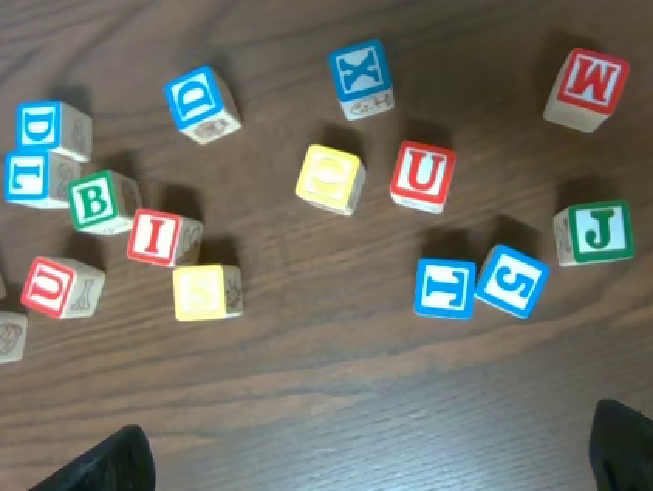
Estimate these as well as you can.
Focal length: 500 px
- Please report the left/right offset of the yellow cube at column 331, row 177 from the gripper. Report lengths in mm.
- 14 mm to the left
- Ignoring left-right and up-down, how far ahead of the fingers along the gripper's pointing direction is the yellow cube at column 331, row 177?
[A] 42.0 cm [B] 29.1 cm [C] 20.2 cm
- C
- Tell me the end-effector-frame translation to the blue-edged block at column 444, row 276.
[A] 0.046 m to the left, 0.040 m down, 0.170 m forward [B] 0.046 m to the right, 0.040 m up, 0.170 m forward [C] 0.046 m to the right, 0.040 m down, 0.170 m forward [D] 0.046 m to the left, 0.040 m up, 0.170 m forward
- C
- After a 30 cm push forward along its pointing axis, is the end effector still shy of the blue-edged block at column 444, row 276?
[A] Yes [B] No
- B
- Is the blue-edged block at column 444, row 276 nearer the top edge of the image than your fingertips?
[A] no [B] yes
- B
